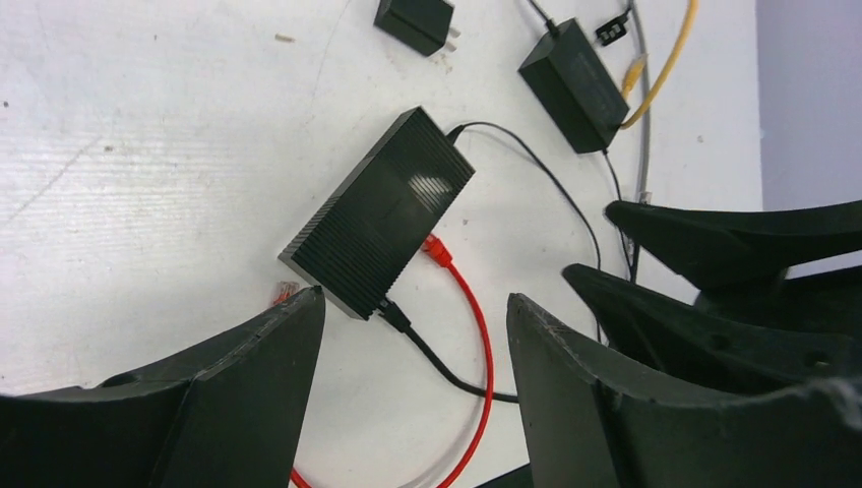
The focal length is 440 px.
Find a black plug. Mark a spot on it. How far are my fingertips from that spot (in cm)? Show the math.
Where the fingertips would meet: pixel (413, 299), depth ≈ 14.9 cm
Black plug: pixel (414, 20), depth ≈ 30.6 cm
Forward = object depth - fingertip depth = 30.6 - 14.9 = 15.7 cm
Right of the fingertips ≈ -0.5 cm
Down from the fingertips ≈ -17.7 cm
Straight-line distance = √(forward² + right² + down²) = √(15.7² + (-0.5)² + (-17.7)²) = 23.7 cm
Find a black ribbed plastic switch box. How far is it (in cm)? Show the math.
Pixel: (351, 249)
Edges: (346, 179), (421, 244)
Size in the image = √((421 - 346)² + (244 - 179)²) = 99 px
Physical size ≈ 6.7 cm
Depth = focal length · physical size / size in the image = 440 · 6.7 / 99 = 29.8 cm
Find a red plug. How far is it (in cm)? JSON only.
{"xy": [435, 249], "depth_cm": 32.6}
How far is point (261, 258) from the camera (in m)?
0.276
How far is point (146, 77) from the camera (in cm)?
24.3
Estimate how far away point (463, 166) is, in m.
0.327
